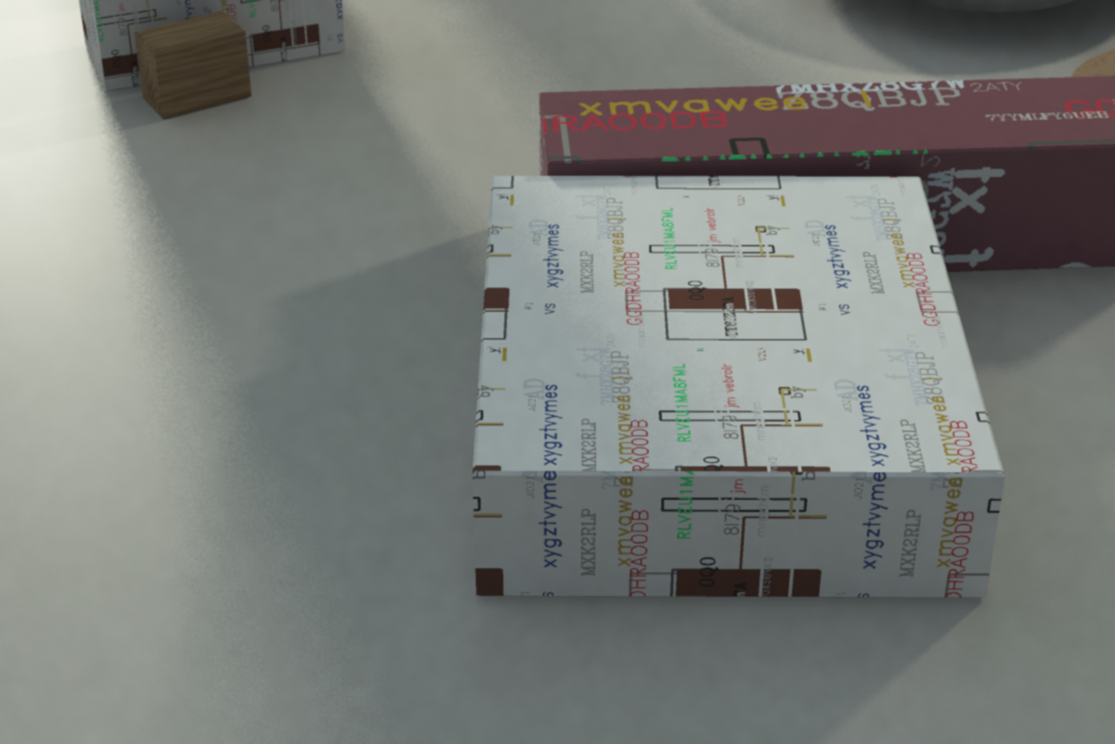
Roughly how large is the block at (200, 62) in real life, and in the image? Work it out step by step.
Actual span ≈ 3.8 cm
Edges: (141, 77), (246, 52)
Span in the image = √((246 - 141)² + (77 - 52)²) = 108 px
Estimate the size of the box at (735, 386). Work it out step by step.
Actual span ≈ 12.6 cm
Edges: (478, 385), (979, 387)
Span in the image = √((979 - 478)² + (387 - 385)²) = 501 px
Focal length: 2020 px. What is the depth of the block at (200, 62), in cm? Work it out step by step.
Distance = focal length × actual span / span in the image = 2020 × 3.8 / 108 = 71.1 cm
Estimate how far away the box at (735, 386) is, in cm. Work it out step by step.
Distance = focal length × actual span / span in the image = 2020 × 12.6 / 501 = 50.8 cm
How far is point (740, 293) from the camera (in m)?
0.543
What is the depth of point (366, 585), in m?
0.505
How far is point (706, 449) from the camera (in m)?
0.487
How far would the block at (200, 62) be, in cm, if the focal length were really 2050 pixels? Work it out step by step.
Distance = focal length × actual span / span in the image = 2050 × 3.8 / 108 = 72.1 cm
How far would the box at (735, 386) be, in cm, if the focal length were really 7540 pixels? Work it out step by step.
Distance = focal length × actual span / span in the image = 7540 × 12.6 / 501 = 189.6 cm
